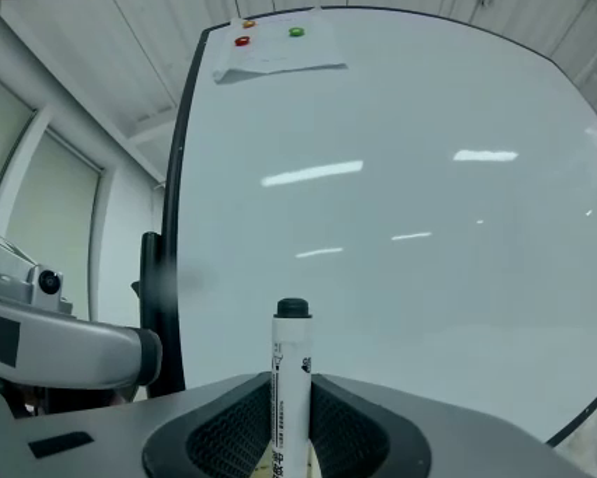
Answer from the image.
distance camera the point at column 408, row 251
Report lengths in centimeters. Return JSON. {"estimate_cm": 18.6}
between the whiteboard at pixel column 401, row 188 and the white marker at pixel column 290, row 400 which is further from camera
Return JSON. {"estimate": "whiteboard"}
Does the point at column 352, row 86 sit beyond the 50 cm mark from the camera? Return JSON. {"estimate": false}
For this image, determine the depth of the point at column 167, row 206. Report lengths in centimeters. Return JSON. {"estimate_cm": 20.0}
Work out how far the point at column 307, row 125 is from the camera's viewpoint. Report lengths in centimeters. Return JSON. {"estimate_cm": 22.8}
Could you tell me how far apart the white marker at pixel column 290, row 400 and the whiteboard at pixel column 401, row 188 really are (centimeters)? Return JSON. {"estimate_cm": 20.2}
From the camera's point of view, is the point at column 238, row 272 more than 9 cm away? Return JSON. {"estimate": true}
